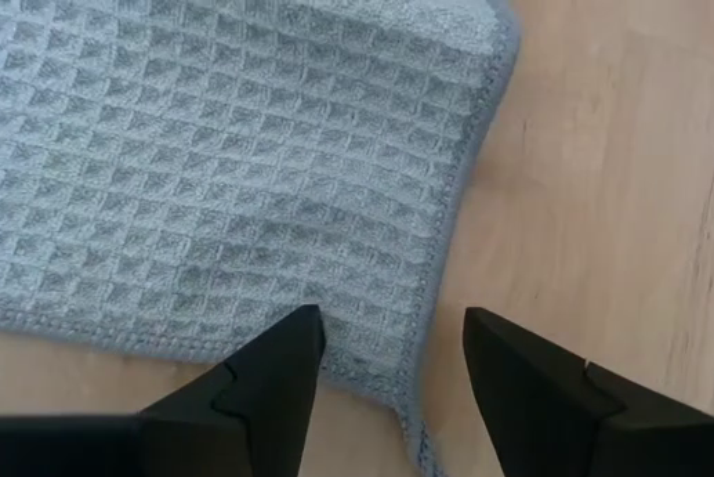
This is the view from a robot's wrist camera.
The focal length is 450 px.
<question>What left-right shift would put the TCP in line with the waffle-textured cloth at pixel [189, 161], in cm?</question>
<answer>Left by 5.0 cm</answer>
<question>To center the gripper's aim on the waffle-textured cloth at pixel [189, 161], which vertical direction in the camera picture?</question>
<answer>Up</answer>
